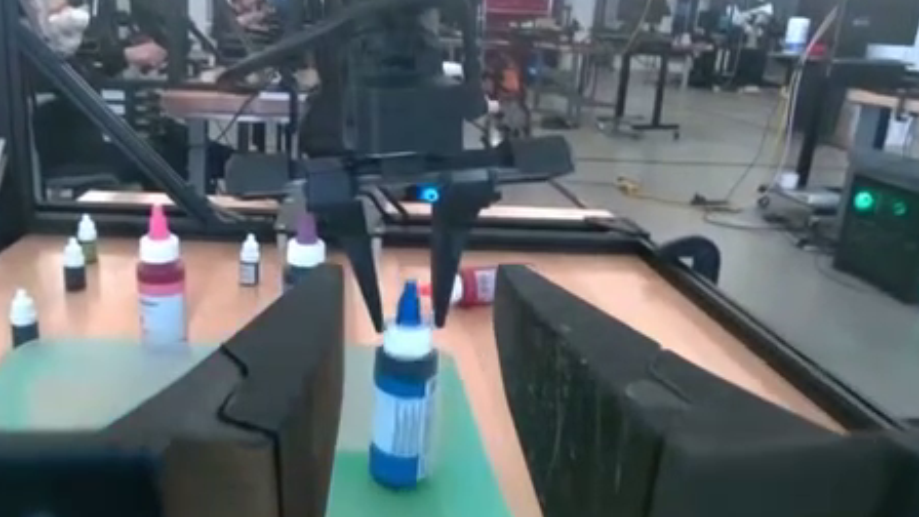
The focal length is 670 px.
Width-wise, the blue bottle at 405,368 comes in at 3.3cm.
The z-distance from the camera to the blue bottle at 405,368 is 36.0cm.
